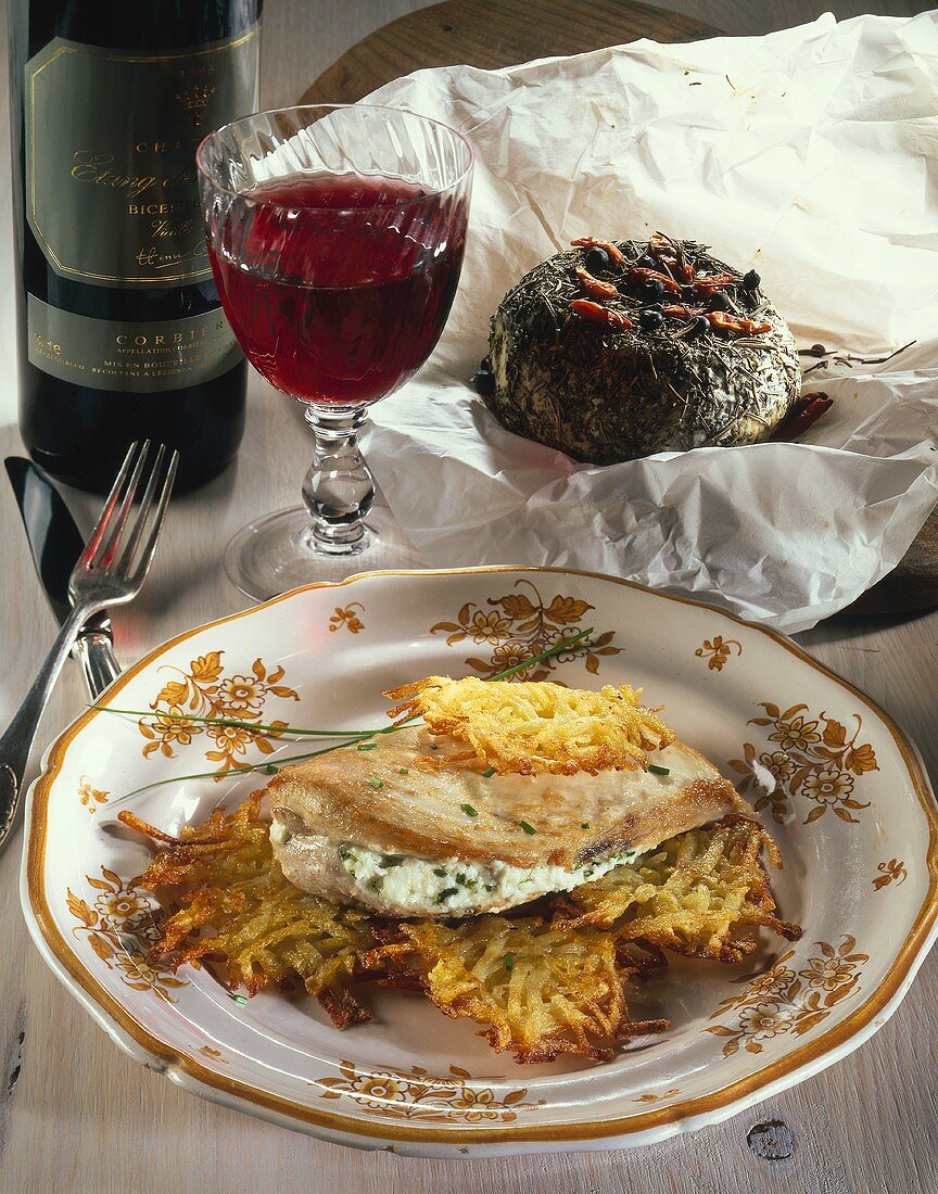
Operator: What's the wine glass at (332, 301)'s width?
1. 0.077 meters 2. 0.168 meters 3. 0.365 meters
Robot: 1. 0.077 meters
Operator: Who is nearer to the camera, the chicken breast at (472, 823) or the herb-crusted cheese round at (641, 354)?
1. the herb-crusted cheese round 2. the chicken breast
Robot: 2. the chicken breast
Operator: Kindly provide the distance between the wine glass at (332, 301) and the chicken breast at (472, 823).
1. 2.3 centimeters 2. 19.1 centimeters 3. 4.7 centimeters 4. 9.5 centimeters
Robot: 2. 19.1 centimeters
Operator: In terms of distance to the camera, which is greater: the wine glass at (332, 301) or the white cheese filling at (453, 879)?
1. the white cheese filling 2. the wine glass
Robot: 2. the wine glass
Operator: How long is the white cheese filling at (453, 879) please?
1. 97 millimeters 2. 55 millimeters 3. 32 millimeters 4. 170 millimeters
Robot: 1. 97 millimeters
